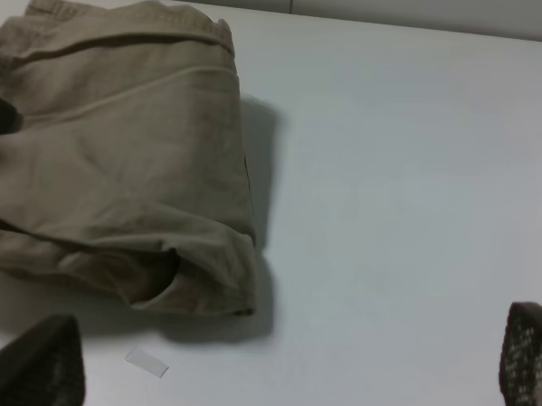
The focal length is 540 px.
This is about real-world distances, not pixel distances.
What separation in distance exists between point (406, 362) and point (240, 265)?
134 millimetres

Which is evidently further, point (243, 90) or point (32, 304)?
point (243, 90)

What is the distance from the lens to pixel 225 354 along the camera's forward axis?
0.381 meters

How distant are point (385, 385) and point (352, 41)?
400 mm

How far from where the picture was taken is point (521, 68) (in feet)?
1.956

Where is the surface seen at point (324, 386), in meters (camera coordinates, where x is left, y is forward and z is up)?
(-0.036, 0.368, -0.124)

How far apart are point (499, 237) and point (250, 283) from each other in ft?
0.707

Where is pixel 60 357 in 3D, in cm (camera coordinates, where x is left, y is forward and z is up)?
(4.1, 10.6, -3.0)

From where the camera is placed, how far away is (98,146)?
394 mm

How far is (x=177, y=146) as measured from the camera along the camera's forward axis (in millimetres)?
404

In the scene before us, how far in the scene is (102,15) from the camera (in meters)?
0.462

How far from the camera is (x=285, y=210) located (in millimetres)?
465

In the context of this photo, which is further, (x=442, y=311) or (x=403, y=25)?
(x=403, y=25)

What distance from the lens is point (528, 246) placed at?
1.456 ft

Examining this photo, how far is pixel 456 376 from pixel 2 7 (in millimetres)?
623

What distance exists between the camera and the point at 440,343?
0.389 m

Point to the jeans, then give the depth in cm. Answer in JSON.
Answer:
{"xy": [120, 163], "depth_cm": 38.6}

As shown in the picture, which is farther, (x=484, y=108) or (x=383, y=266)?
(x=484, y=108)
